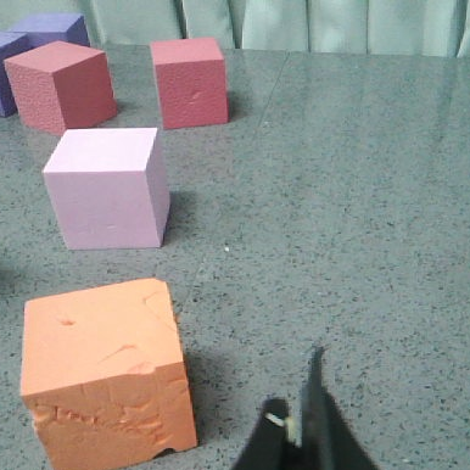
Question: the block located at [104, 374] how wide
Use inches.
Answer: I'd say 2.5 inches.

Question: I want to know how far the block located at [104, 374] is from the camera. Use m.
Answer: About 0.240 metres from the camera.

